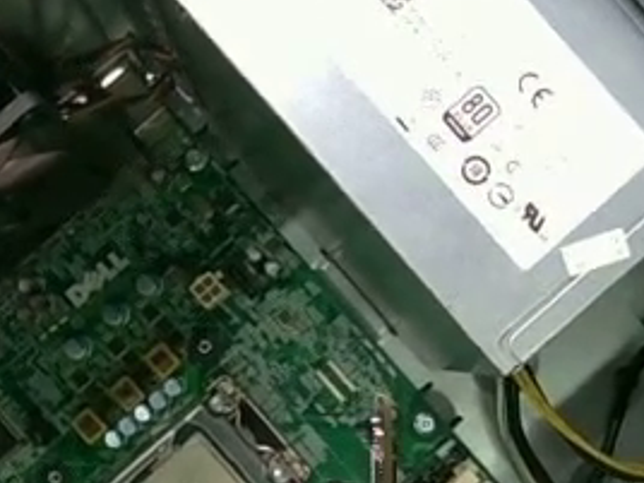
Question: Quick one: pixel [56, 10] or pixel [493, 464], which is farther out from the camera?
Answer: pixel [493, 464]

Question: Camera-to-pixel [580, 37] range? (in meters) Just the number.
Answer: 0.226

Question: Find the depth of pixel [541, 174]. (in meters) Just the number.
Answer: 0.222

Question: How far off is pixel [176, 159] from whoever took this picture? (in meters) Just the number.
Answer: 0.367

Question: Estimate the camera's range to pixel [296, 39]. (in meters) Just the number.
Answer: 0.226

